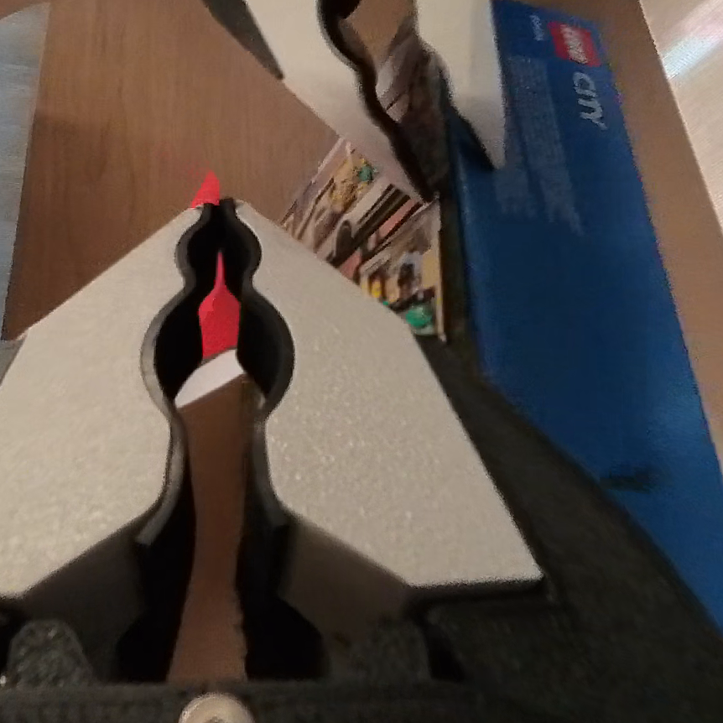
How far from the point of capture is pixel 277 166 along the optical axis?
20.06 inches

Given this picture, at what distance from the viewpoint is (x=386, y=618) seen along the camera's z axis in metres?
0.070

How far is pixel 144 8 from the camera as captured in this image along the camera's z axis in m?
0.505

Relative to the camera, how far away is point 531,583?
0.239ft

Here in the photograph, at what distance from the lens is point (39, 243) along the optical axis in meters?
0.415

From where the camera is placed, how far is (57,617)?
0.064 m

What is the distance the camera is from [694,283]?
25.14 inches

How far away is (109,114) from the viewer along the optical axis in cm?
46.4
